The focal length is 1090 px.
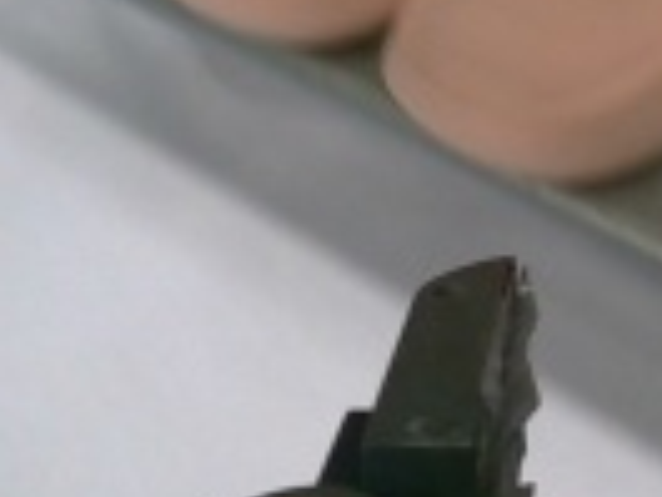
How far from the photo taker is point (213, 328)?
301mm

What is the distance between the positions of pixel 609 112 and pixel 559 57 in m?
0.02

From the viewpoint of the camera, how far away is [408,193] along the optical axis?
30.7cm

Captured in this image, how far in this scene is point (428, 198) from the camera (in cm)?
30.5

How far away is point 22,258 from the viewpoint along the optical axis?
334mm

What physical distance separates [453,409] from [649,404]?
0.603 feet

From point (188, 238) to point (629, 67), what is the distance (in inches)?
5.20

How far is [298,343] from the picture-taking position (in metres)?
0.29

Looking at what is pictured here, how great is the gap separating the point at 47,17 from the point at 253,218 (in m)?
0.12

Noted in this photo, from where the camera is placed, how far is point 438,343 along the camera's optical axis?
91mm

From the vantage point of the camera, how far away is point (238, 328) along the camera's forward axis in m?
0.30

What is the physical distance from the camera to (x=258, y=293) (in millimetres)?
303

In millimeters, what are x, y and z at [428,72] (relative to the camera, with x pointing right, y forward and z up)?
(27, 289, 46)

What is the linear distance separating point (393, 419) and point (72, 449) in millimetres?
226

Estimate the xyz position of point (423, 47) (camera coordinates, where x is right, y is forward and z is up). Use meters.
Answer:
(0.026, 0.292, 0.053)

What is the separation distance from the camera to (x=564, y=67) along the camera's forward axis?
272 millimetres

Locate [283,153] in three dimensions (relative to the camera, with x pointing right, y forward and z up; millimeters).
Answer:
(-12, 330, 28)
